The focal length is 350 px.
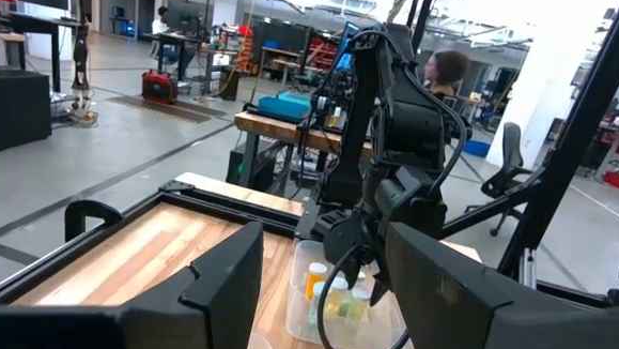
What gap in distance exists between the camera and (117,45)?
568.3cm

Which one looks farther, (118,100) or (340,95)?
(118,100)

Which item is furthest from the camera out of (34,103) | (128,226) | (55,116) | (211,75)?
(211,75)

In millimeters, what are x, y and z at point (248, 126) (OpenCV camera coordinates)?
(-308, -239, 1740)

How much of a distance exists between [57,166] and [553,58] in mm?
5025

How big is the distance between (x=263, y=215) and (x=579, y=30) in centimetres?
464.2

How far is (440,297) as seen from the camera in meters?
0.076

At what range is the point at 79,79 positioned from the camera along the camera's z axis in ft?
12.597

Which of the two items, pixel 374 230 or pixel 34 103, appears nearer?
pixel 374 230

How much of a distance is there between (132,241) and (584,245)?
151.05 inches

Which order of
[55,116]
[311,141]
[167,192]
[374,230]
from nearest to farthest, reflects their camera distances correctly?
[374,230], [167,192], [311,141], [55,116]

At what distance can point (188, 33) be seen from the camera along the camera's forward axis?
5167 mm

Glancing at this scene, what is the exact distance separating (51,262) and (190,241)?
215mm

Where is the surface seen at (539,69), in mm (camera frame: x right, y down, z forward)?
(2650, -1215, 4053)

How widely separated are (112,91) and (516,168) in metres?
5.295

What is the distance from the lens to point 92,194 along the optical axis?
2339mm

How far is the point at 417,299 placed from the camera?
86 millimetres

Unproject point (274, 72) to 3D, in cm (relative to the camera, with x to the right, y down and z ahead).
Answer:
(-53.8, -154.5, 525.2)

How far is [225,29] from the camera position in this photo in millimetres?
5054

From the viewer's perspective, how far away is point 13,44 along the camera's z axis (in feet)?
10.341

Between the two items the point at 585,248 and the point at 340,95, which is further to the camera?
the point at 585,248

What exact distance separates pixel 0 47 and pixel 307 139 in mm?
3385

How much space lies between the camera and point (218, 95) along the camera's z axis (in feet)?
18.459
